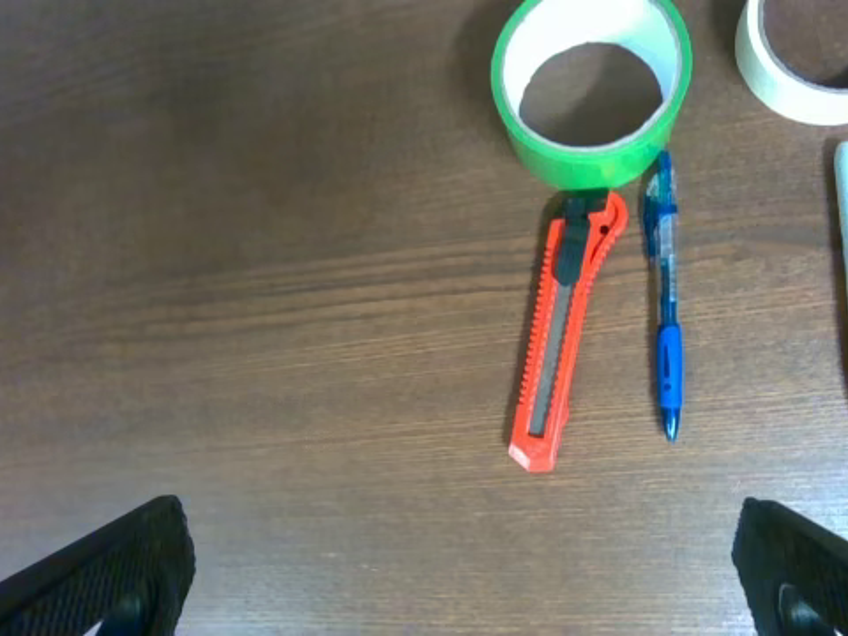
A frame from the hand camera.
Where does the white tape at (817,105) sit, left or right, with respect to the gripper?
right

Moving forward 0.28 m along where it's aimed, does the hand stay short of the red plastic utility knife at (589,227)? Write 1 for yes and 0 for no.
0

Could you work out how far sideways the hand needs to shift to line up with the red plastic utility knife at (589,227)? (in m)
right 0.060 m

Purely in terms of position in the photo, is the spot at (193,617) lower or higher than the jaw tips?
lower

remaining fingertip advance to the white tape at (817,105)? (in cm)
21.4 cm

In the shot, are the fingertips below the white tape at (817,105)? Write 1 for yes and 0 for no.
1

